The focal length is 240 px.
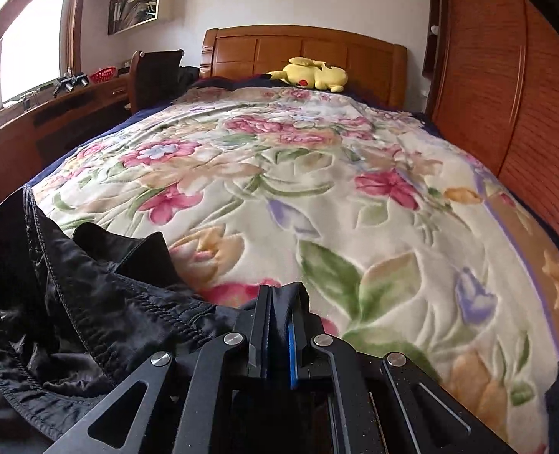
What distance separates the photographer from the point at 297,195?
31.7 cm

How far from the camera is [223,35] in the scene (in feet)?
3.991

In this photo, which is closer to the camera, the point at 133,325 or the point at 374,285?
the point at 133,325

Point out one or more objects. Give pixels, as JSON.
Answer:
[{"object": "blanket", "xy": [319, 187]}, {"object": "jacket", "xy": [70, 298]}]

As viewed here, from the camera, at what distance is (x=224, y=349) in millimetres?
71

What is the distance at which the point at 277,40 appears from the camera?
1249 mm

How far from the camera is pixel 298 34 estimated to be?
1219mm

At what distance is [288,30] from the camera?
1.208 m

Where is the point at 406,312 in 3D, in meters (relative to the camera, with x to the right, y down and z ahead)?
(0.105, 0.070, 0.171)

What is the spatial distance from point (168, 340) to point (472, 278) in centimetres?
28.4

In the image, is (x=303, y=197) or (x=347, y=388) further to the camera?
(x=303, y=197)

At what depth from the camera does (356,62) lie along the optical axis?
127.6 cm

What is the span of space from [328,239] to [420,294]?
112 millimetres

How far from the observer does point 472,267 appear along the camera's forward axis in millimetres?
207

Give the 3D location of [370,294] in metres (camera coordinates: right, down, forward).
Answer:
(0.078, 0.058, 0.191)

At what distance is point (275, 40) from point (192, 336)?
5.644 feet

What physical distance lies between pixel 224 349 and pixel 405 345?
14.4 centimetres

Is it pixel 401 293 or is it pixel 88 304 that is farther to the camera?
pixel 401 293
